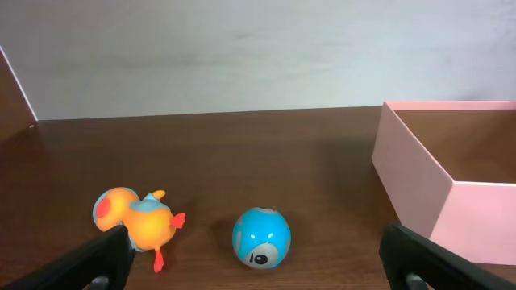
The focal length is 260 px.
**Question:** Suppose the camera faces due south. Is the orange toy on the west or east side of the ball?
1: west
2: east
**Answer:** 2

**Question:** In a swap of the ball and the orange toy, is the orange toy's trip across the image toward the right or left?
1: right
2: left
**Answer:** 1

